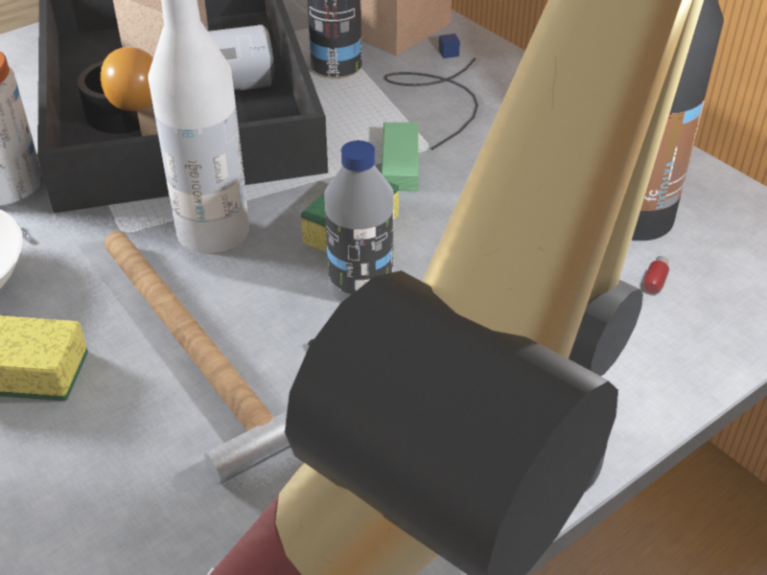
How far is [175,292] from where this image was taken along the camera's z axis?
3.262 ft

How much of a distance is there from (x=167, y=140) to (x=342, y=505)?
2.284 feet

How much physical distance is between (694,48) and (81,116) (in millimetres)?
714

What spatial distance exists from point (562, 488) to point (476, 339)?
53mm

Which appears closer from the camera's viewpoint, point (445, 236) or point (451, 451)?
point (451, 451)

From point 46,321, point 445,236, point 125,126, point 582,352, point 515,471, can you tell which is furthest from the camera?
point 125,126

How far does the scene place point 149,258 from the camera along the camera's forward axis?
3.387 feet

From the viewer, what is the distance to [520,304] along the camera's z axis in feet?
1.024

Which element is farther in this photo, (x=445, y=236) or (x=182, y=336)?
(x=182, y=336)

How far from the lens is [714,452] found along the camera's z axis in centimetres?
161.6

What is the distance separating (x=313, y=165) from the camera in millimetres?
1127

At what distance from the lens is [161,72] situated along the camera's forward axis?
0.912m

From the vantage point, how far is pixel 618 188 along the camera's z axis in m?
0.354

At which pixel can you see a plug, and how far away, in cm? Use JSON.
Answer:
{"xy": [656, 274], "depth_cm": 98.2}

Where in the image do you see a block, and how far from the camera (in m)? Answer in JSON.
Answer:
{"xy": [449, 46], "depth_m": 1.315}

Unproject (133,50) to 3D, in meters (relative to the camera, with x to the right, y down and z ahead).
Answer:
(-0.274, -0.260, 1.113)

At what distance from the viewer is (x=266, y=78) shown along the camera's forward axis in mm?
1231

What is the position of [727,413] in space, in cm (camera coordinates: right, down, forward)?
(30.0, 11.0, 88.6)

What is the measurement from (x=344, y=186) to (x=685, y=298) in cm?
35.4
